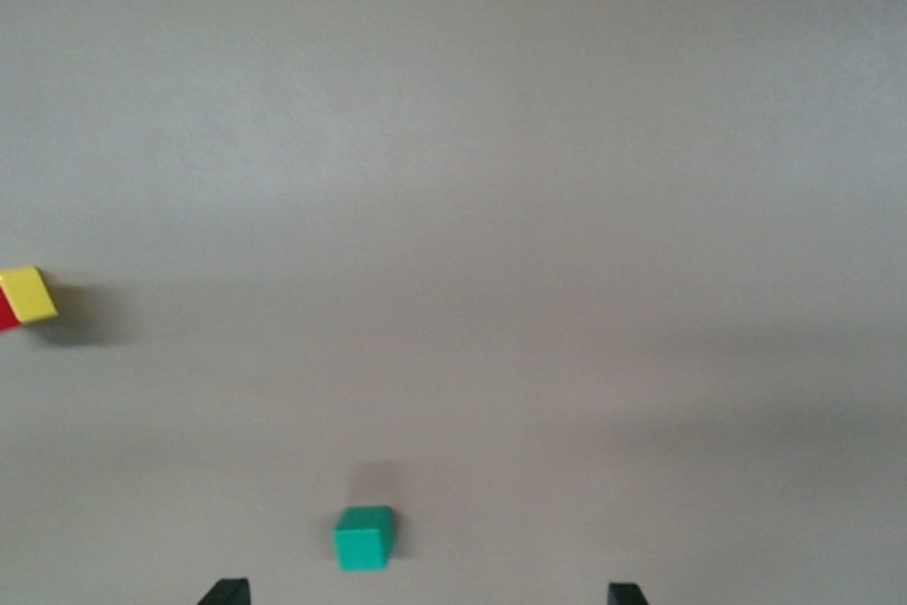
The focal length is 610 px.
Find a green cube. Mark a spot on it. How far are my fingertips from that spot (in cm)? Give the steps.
Where the fingertips would meet: pixel (436, 597), depth ≈ 16.4 cm
Green cube: pixel (366, 532), depth ≈ 61.4 cm
Forward = object depth - fingertip depth = 61.4 - 16.4 = 45.0 cm
Right of the fingertips ≈ -10.0 cm
Down from the fingertips ≈ 9.7 cm
Distance = √(forward² + right² + down²) = √(45.0² + (-10.0)² + 9.7²) = 47.1 cm
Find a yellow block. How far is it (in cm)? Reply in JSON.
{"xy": [25, 289], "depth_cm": 58.9}
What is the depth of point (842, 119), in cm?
52.2
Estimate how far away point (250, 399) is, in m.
0.633
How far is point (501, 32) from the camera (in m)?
0.521
